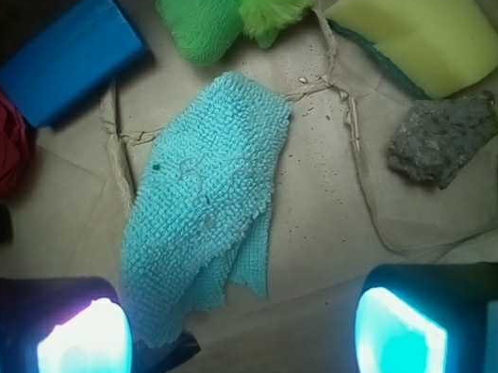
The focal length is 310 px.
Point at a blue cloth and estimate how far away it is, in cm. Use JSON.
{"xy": [197, 229], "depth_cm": 11.3}
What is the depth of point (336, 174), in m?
0.140
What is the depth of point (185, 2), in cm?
11.3
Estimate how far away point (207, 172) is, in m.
0.115
